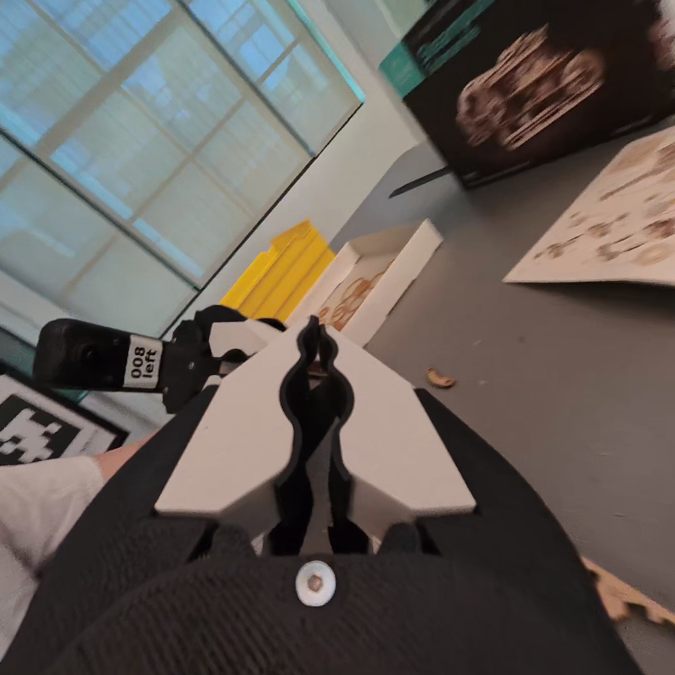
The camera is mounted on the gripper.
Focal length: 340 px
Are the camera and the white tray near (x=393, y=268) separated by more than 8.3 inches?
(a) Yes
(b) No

a

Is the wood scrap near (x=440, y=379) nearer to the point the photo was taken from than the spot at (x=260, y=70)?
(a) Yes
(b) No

a

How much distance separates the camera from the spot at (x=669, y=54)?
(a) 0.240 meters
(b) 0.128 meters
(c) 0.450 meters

a

